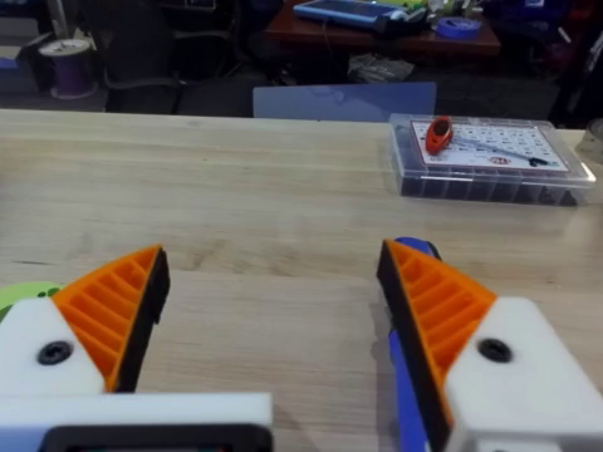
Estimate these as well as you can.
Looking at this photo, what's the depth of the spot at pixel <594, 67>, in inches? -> 86 inches
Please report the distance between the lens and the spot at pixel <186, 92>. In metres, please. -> 1.69 metres
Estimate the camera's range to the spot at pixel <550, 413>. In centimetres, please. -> 10 centimetres
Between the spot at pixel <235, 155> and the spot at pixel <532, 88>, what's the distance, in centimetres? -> 294 centimetres
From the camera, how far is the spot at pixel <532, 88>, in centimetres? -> 297 centimetres
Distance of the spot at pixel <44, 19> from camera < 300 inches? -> yes
